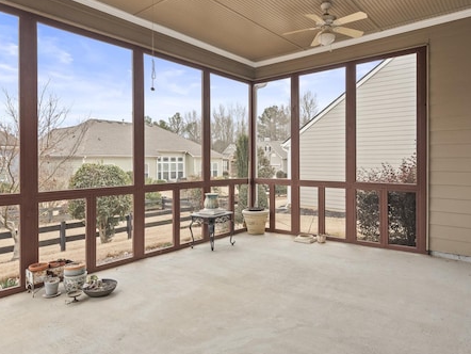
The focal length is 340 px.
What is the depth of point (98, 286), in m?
3.613
